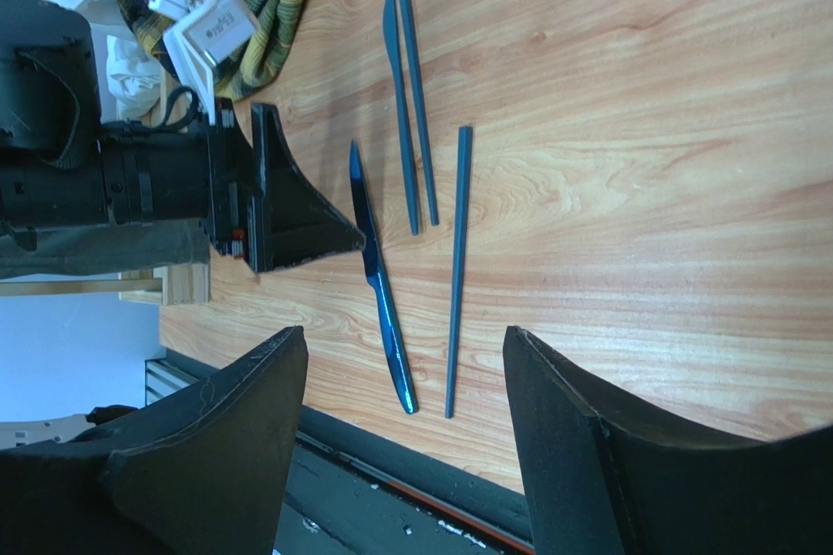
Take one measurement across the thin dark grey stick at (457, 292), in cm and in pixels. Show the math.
Physical size ≈ 18.7 cm
Edge pixels: (451, 417), (466, 126)
Size in the image = √((466 − 451)² + (417 − 126)²) = 291 px
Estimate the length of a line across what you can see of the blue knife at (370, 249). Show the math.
Physical size ≈ 20.3 cm
Edge pixels: (349, 160), (409, 413)
Size in the image = √((409 − 349)² + (413 − 160)²) = 260 px
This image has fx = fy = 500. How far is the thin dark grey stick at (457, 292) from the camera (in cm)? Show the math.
Distance from the camera = focal length × physical size ÷ size in the image = 500 × 18.7 ÷ 291 = 32.1 cm
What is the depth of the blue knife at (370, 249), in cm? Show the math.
Distance from the camera = focal length × physical size ÷ size in the image = 500 × 20.3 ÷ 260 = 39.0 cm
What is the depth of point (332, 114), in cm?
42.7
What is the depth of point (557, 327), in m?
0.270
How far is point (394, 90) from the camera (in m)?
0.367
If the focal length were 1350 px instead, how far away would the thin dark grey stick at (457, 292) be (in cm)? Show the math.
Distance from the camera = focal length × physical size ÷ size in the image = 1350 × 18.7 ÷ 291 = 86.8 cm
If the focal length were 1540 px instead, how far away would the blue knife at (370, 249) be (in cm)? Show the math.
Distance from the camera = focal length × physical size ÷ size in the image = 1540 × 20.3 ÷ 260 = 120.2 cm
